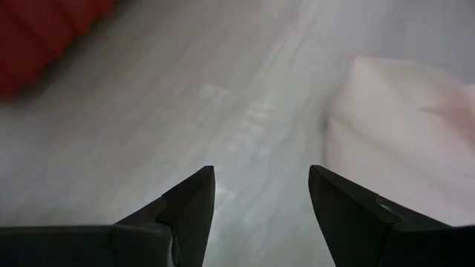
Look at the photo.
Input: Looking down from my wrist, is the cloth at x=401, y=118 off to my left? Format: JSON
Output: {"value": false}
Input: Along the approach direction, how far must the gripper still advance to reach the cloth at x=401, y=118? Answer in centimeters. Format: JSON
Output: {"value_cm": 12.4}
